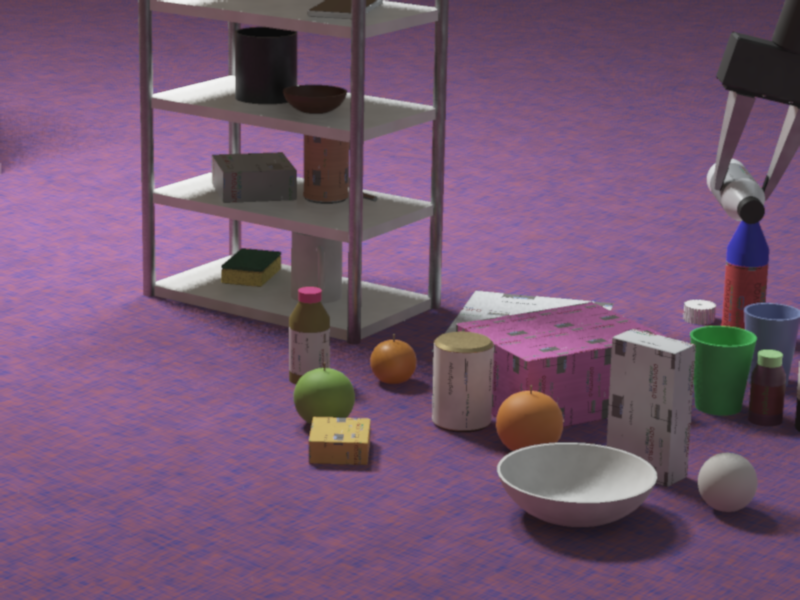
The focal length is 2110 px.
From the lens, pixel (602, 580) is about 2.21 m away.
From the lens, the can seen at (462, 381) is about 2.59 m away.
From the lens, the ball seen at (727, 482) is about 2.36 m away.
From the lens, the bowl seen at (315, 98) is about 2.93 m away.
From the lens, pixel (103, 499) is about 2.39 m away.
